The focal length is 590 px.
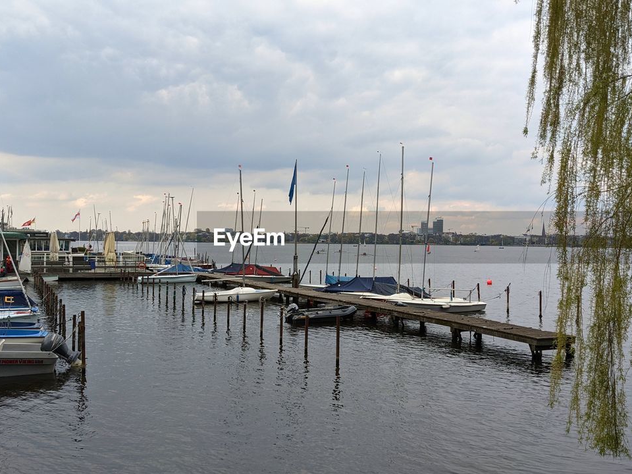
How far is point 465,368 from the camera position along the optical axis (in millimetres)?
28474

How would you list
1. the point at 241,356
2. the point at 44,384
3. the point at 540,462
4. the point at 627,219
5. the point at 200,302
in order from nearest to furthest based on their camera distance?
the point at 627,219 < the point at 540,462 < the point at 44,384 < the point at 241,356 < the point at 200,302

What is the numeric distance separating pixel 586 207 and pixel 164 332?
33.3 meters

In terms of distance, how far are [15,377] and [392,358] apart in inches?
694

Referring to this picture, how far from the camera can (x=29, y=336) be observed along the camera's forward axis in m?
26.5

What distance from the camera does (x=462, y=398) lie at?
75.4 feet

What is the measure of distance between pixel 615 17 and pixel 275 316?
129ft

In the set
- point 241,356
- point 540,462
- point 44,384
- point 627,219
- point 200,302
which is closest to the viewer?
point 627,219

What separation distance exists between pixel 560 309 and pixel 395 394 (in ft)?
48.0

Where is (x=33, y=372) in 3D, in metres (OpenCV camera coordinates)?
(-11.94, 5.72, 24.93)

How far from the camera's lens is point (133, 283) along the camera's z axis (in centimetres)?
7134

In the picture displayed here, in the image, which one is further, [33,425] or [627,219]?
[33,425]

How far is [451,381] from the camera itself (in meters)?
25.8

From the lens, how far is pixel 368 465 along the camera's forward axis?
54.0ft

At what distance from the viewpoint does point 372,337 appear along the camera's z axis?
122 feet

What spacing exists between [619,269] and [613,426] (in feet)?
8.74

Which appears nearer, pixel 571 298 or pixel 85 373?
pixel 571 298

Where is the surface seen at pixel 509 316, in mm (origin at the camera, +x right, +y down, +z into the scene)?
(16590, 6871, 50172)

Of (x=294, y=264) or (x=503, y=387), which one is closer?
(x=503, y=387)

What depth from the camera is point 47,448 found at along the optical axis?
17.3 m

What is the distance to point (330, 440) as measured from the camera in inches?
724

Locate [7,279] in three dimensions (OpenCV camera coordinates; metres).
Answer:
(-27.04, 3.73, 51.81)

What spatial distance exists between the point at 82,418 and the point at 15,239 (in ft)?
182
